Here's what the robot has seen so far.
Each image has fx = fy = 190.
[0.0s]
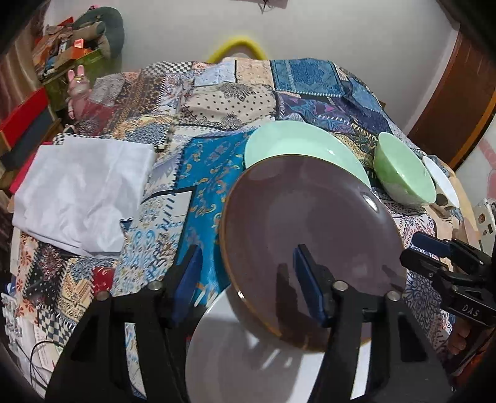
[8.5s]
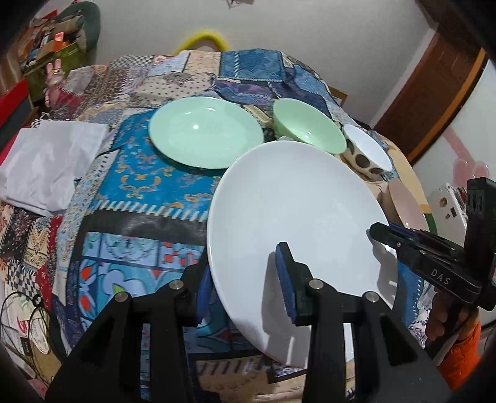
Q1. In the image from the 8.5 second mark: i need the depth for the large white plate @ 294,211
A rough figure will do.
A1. 16 cm, roughly.

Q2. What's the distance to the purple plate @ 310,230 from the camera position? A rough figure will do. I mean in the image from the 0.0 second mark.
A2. Its depth is about 16 cm.

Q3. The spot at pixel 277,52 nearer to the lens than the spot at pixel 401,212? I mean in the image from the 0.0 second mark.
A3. No

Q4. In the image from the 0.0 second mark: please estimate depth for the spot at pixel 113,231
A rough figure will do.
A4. Roughly 30 cm.

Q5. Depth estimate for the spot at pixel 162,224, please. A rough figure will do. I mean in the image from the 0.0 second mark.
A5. 22 cm, roughly.

